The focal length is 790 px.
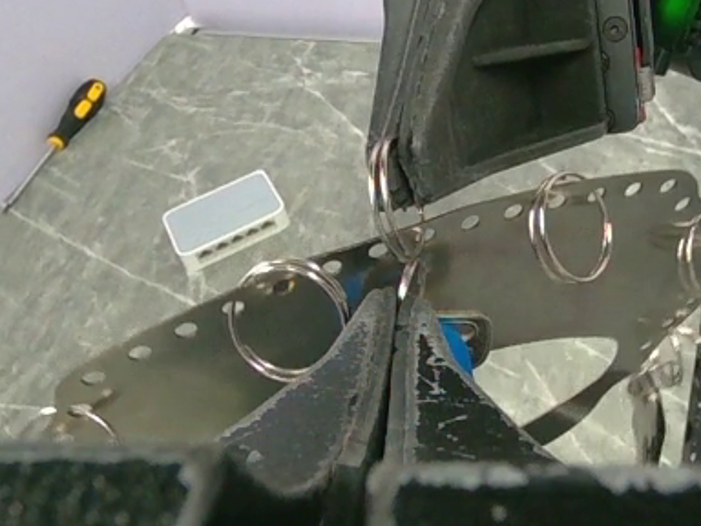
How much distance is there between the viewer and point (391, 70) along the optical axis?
0.157 m

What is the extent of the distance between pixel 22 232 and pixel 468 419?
31.96 inches

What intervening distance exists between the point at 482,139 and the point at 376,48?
30.78 inches

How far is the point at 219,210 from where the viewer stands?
746 millimetres

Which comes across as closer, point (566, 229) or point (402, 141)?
point (402, 141)

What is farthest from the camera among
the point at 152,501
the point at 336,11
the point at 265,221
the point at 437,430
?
the point at 336,11

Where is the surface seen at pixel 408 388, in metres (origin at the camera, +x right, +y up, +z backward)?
(0.007, -0.015, -0.098)

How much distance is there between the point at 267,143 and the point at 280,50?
17.9 cm

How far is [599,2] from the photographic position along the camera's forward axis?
0.191m

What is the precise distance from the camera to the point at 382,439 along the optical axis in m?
0.086

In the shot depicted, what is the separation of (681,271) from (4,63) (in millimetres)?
827

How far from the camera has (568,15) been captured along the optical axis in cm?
18.8

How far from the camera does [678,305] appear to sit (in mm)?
168

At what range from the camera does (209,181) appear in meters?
0.812

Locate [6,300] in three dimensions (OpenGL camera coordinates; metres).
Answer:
(-0.313, -0.033, -0.762)

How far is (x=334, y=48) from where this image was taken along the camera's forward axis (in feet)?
3.061

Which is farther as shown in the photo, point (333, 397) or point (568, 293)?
point (568, 293)

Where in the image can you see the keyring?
[541,238]
